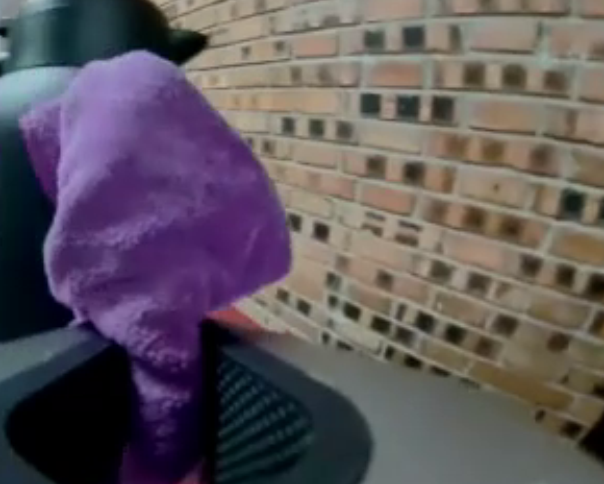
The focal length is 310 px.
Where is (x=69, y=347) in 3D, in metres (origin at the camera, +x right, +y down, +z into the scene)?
(-0.059, 0.033, 0.071)

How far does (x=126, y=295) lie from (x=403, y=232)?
0.651m

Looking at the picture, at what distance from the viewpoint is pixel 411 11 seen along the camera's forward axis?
495 mm

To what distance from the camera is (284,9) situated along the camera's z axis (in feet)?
1.989

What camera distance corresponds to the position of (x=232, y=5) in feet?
2.175

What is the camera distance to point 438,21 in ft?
1.587

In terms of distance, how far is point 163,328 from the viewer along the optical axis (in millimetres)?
90

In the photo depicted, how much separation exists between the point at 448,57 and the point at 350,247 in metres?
0.433

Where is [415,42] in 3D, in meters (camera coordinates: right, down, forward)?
(0.230, -0.332, 0.519)

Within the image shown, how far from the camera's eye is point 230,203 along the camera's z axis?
3.99 inches

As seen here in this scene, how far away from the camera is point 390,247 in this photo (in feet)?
2.339

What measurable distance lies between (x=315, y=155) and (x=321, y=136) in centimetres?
4.8

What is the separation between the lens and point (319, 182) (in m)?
0.751

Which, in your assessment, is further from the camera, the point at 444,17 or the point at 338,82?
the point at 338,82

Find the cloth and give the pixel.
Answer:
(151, 201)

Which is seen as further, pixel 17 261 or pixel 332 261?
pixel 332 261

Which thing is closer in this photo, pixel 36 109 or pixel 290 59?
pixel 36 109

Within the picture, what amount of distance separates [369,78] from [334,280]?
18.54 inches
